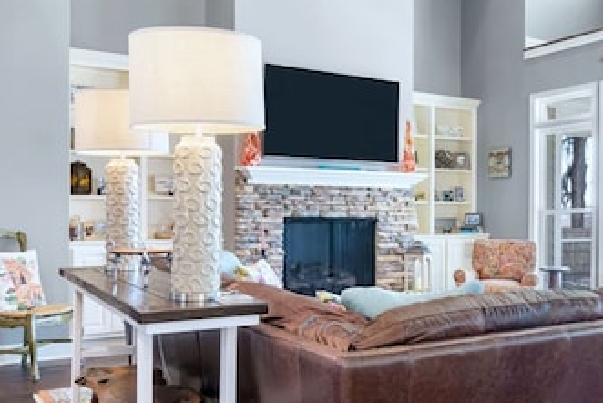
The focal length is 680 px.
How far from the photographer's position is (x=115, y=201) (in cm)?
360

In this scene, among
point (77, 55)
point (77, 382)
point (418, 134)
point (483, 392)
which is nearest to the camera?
point (483, 392)

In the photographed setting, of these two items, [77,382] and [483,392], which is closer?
[483,392]

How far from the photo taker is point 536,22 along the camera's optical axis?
23.6 ft

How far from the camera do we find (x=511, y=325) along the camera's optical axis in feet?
7.35

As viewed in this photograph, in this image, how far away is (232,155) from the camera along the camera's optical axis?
6316mm

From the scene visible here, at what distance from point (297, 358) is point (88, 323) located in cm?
435

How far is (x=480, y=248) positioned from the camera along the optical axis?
6.71 m

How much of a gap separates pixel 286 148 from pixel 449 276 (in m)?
2.45

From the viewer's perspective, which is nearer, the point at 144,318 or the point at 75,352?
the point at 144,318

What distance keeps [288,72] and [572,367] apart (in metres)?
4.44

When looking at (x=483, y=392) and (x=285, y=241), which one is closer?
(x=483, y=392)

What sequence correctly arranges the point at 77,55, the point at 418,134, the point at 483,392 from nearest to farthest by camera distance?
the point at 483,392
the point at 77,55
the point at 418,134

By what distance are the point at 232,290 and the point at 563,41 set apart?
204 inches

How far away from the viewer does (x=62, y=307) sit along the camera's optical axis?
5051 millimetres

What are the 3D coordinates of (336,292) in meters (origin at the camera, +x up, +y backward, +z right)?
(-0.89, -6.66, 0.35)

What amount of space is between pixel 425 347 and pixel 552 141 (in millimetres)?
5653

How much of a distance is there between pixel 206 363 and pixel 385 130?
163 inches

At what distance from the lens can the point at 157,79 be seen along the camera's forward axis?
2.33m

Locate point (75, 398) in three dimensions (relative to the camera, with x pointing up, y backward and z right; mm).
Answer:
(-973, -3538, -1099)

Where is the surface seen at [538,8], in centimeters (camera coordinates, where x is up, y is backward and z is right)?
(212, -720, 259)

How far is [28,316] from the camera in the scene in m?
4.90

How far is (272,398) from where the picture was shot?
2.34m
